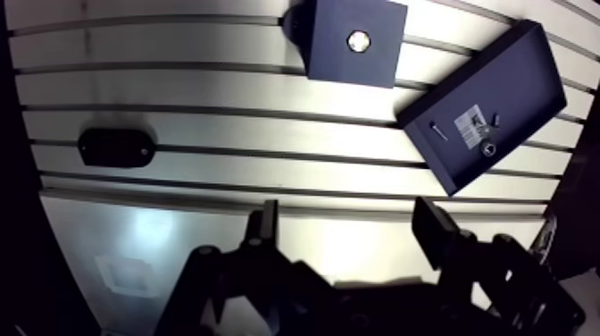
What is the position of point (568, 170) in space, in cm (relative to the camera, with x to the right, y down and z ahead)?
(176.2, -0.8, 161.4)

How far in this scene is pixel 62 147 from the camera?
0.377 m

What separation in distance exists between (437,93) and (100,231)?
1.547 feet

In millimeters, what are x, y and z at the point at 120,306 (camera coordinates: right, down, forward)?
(-302, 246, 536)

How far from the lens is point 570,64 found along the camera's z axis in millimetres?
324

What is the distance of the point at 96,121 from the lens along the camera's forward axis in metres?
0.361

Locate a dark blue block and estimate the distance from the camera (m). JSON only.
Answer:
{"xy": [353, 41], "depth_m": 0.257}

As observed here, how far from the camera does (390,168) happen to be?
406 mm

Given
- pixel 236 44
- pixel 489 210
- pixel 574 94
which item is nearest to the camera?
pixel 236 44

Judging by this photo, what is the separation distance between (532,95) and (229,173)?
1.301ft

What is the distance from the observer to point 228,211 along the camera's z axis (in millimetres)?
423

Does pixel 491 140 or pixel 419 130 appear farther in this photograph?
pixel 491 140

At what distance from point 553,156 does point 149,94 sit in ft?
1.828

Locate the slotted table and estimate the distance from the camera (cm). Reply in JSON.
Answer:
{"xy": [206, 93], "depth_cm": 35.0}

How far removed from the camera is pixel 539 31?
0.939ft

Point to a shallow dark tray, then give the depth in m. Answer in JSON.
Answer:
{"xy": [500, 79], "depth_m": 0.337}

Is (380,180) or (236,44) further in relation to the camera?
(380,180)

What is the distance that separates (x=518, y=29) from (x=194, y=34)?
352 mm

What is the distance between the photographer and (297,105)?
0.359 metres

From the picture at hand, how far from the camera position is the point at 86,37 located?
305 mm
